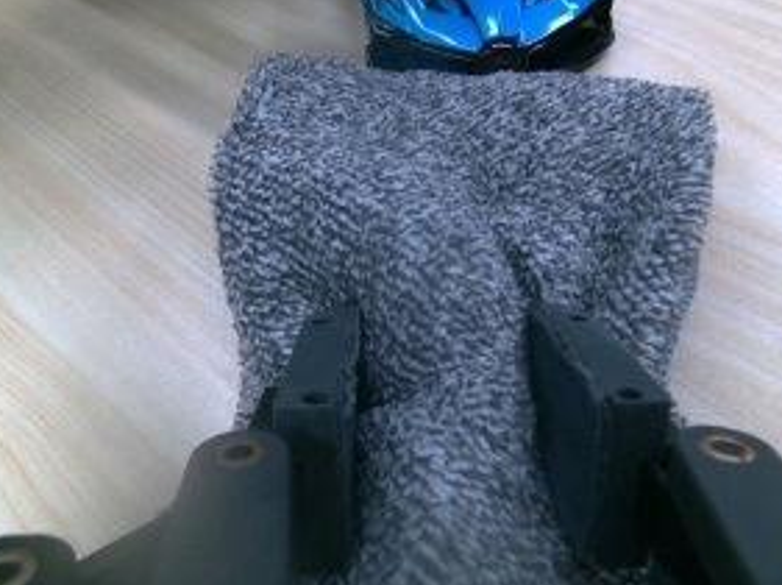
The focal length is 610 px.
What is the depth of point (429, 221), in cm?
9.7
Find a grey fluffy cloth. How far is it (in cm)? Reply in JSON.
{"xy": [438, 199], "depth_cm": 10.0}
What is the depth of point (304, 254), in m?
0.10
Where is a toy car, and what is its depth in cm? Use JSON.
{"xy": [477, 29], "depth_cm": 14.7}
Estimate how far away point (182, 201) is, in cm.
15.1
